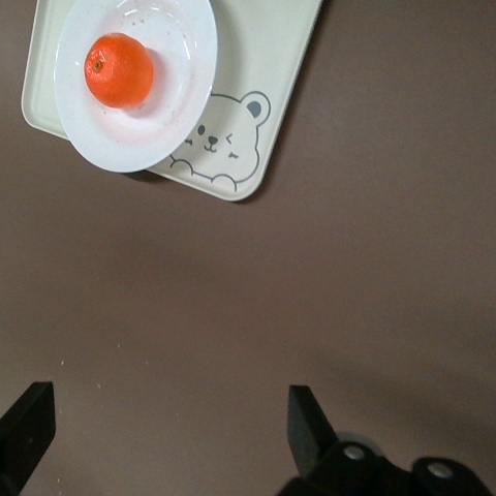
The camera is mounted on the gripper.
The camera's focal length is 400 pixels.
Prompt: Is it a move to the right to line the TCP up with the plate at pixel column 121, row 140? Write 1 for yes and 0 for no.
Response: 0

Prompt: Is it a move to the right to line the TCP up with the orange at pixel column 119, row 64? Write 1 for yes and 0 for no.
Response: 0

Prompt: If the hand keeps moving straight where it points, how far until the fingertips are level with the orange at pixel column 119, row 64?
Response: 27.7cm

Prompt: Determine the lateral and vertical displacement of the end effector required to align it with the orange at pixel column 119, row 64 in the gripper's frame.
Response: 7.1cm left / 22.1cm up

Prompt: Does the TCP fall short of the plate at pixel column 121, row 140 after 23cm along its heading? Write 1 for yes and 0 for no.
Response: 1

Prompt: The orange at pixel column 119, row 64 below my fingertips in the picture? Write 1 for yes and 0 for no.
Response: 0

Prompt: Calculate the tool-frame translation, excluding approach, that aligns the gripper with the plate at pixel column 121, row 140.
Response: 8.1cm left / 15.3cm up

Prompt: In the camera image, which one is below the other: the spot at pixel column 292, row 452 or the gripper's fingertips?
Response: the spot at pixel column 292, row 452

